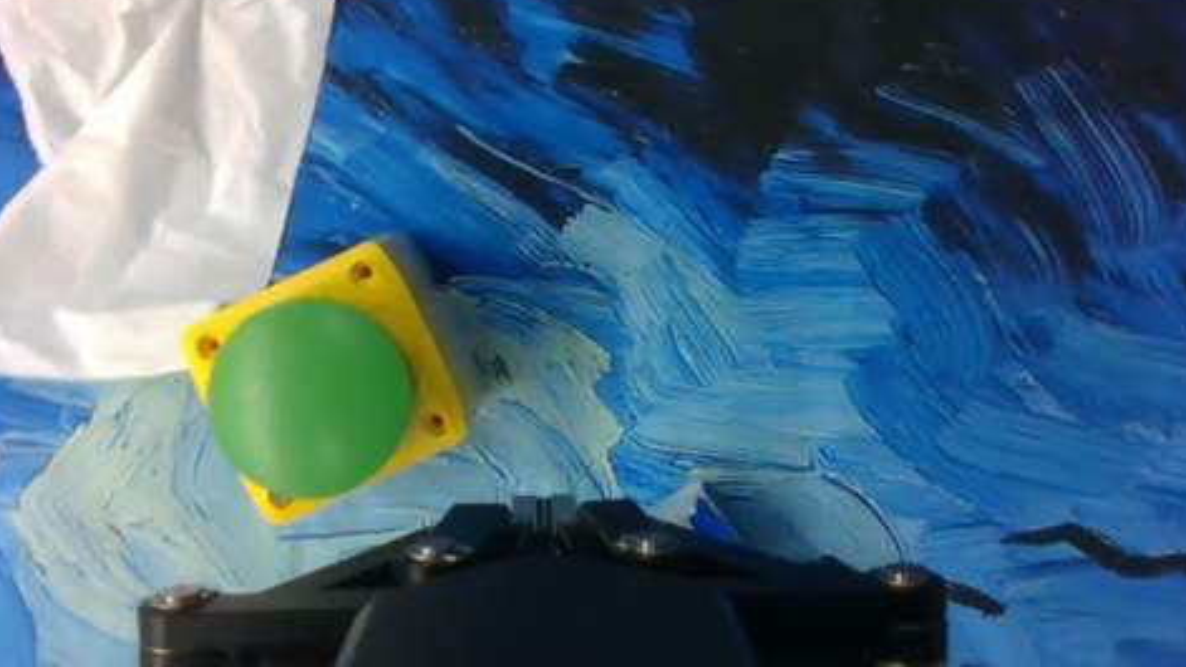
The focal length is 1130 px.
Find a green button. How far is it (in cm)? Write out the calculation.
Location: (308, 378)
Edge pixels: (210, 398), (411, 398)
Size in the image = 411 - 210 = 201 px
Physical size ≈ 5.8 cm
Distance from the camera = focal length · physical size / size in the image = 1130 · 5.8 / 201 = 32.6 cm
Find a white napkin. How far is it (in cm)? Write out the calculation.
Location: (162, 39)
Edge pixels: (26, 126), (291, 187)
Size in the image = √((291 - 26)² + (187 - 126)²) = 272 px
Physical size ≈ 9.9 cm
Distance from the camera = focal length · physical size / size in the image = 1130 · 9.9 / 272 = 41.1 cm
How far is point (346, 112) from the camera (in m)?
0.414
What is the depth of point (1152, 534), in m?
0.406
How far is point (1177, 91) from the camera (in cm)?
40.4
